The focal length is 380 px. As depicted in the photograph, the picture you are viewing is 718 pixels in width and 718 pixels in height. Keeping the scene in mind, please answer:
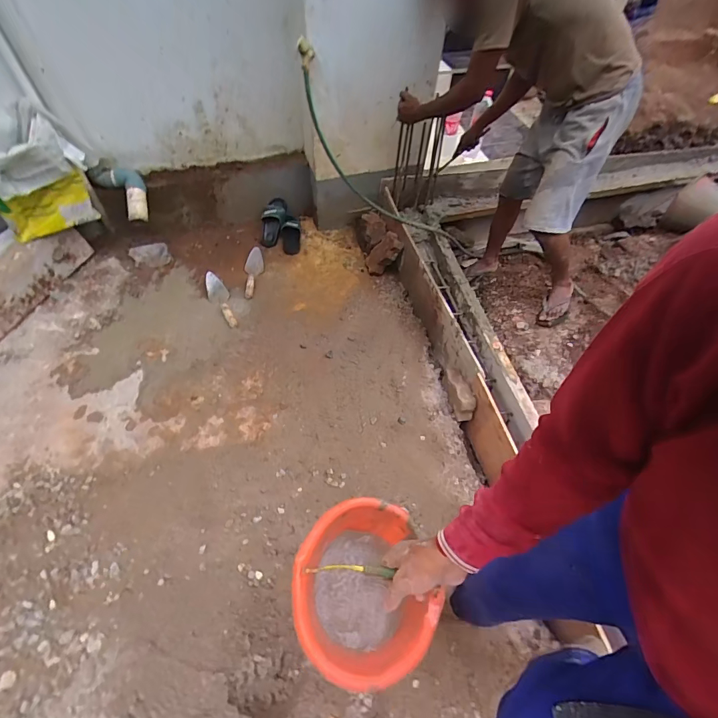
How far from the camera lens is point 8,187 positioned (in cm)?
137.2

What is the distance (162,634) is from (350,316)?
4.107 feet

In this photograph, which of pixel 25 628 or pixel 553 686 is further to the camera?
pixel 25 628

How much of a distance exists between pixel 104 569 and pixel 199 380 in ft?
2.245

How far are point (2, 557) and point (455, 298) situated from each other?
175.8 centimetres

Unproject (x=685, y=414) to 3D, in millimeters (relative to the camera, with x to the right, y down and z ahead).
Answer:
(188, 32, 220)

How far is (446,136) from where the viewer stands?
6.212 feet

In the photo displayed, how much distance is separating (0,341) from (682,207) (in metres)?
3.238

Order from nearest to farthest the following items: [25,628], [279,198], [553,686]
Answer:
[553,686]
[25,628]
[279,198]

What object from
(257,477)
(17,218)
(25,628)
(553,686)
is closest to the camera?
(553,686)

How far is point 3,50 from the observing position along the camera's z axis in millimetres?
1279

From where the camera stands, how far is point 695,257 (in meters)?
0.205

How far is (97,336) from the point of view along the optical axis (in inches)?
63.49

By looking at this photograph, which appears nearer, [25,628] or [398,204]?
[25,628]

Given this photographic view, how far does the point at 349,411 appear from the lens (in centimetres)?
145.8

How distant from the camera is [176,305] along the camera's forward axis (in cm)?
175.6

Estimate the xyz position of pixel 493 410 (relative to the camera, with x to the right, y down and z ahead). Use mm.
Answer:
(440, 168, 1252)

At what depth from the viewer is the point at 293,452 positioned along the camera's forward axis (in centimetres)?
136.0

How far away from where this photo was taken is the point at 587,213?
6.786 feet

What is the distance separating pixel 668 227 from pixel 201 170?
7.729 ft

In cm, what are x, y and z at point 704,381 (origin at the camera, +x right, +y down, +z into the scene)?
(18.4, 1.2, 20.3)

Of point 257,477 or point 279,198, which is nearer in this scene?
point 257,477

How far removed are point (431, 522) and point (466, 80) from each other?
1460 millimetres
